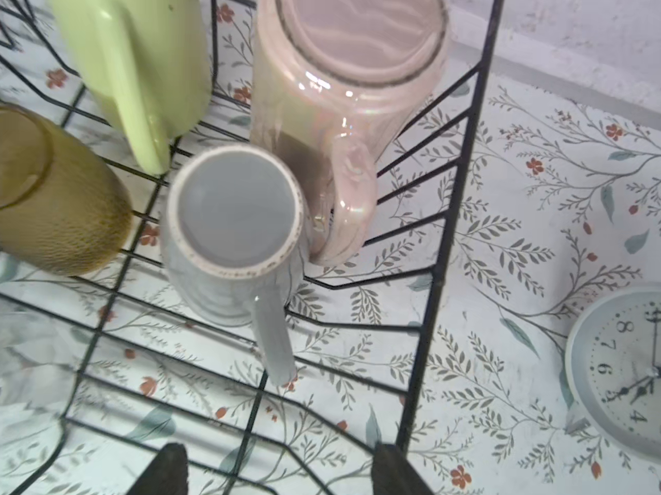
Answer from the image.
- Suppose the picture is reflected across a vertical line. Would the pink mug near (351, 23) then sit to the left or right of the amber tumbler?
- left
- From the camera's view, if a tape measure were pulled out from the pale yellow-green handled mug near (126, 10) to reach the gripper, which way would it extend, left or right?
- right
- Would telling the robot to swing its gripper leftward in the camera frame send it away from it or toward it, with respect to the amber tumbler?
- toward it
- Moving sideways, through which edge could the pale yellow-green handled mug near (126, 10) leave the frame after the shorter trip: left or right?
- left
